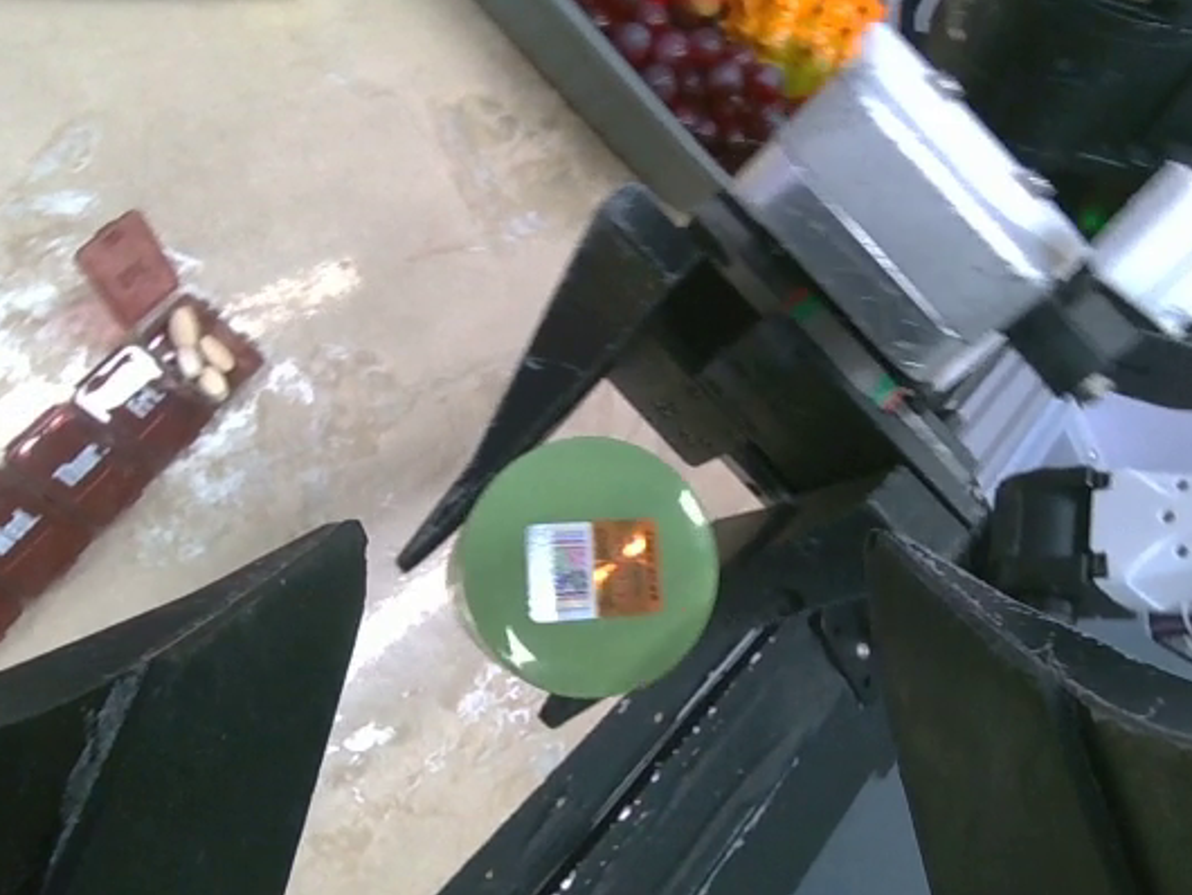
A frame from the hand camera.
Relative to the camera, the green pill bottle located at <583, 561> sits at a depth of 168 mm.
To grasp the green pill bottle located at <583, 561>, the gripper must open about 49 mm.
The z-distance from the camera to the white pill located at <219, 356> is 328 mm.
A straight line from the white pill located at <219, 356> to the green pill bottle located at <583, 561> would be 225 mm long.
